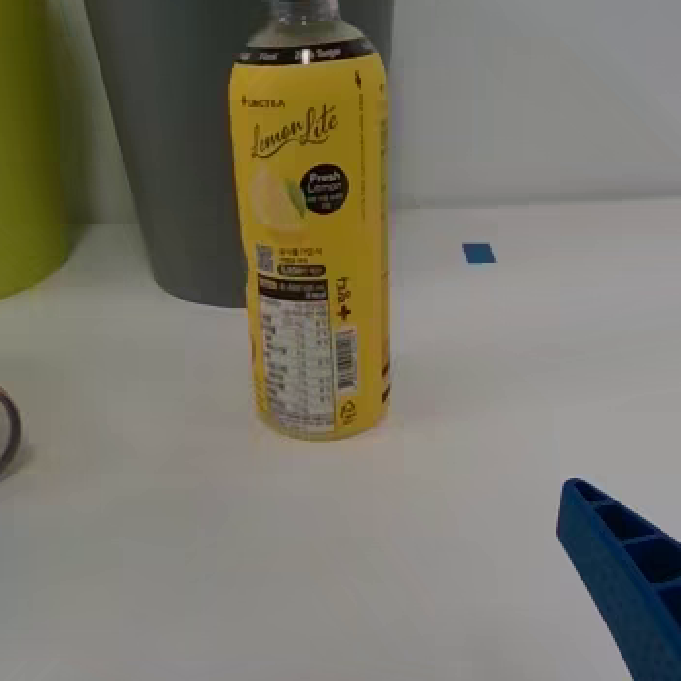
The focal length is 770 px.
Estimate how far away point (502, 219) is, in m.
0.595
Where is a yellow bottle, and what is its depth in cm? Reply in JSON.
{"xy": [313, 231], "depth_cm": 30.0}
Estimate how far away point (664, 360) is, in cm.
38.8
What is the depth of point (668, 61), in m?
0.580
